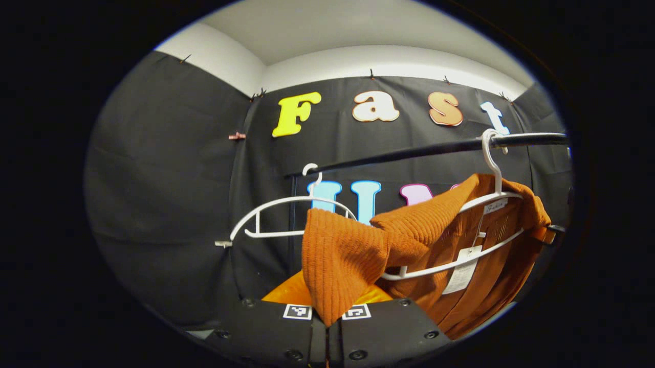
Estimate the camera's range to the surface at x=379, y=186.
25.3 inches
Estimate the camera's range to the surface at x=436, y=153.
7.4 inches
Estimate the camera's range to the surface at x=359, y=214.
25.3 inches
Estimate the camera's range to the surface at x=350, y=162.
12.3 inches
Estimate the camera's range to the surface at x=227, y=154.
36.1 inches
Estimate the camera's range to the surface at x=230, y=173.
36.5 inches
